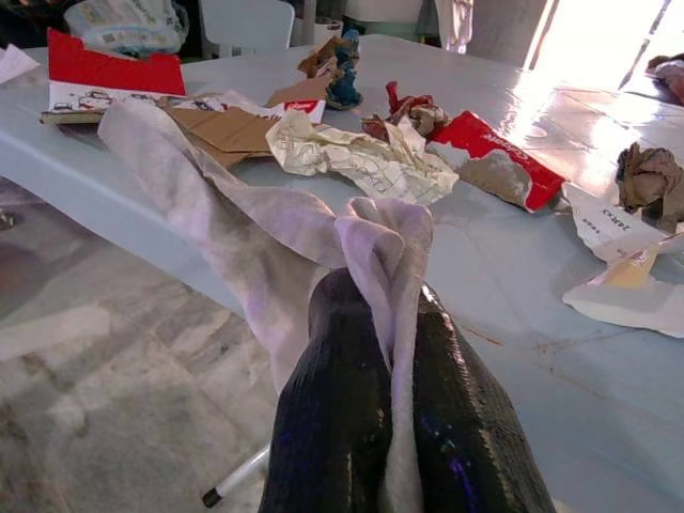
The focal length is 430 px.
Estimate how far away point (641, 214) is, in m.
0.34
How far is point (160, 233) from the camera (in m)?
0.26
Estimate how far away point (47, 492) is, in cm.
79.3
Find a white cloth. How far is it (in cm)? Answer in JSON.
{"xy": [269, 253], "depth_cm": 13.2}
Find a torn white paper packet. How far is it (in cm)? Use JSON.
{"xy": [395, 170], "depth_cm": 27.2}
